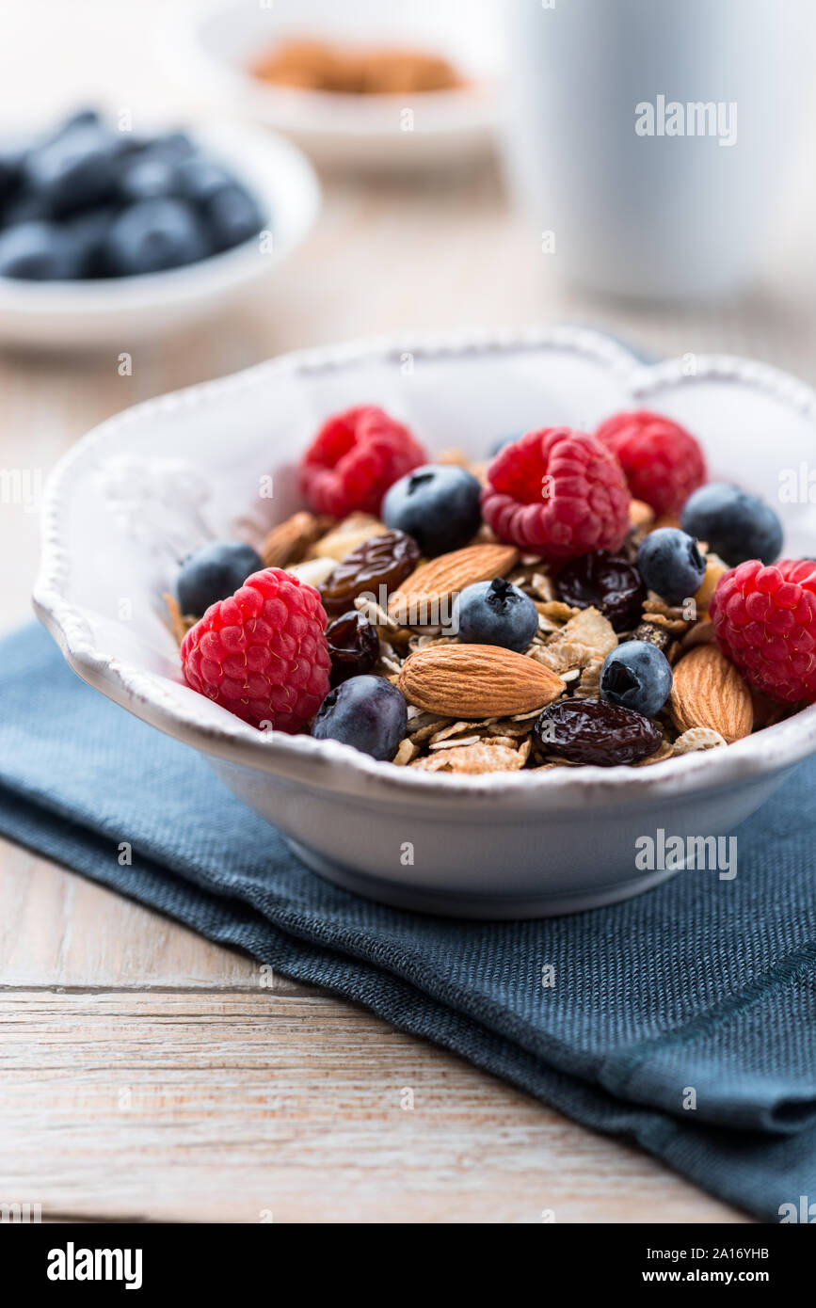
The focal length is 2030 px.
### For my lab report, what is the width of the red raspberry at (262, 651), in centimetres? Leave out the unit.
2.0

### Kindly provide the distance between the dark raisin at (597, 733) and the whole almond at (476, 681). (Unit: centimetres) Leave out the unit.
1.7

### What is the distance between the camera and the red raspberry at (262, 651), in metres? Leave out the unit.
0.253

